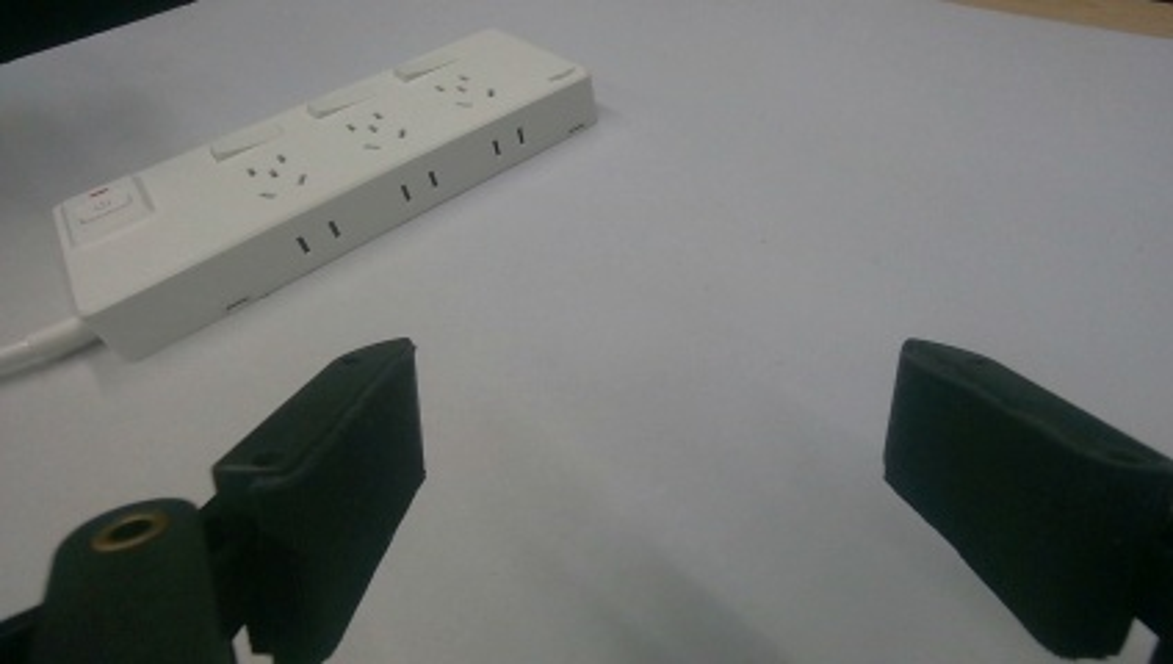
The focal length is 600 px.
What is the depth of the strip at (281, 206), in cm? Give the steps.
Real span ≈ 21.2 cm
Edges: (72, 291), (590, 81)
Span in the image = sqrt((590 - 72)^2 + (291 - 81)^2) = 559 px
Distance = focal length * real span / span in the image = 600 * 21.2 / 559 = 22.8 cm
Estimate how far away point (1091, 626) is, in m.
0.064
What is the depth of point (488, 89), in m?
0.265
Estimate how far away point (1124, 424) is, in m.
0.152
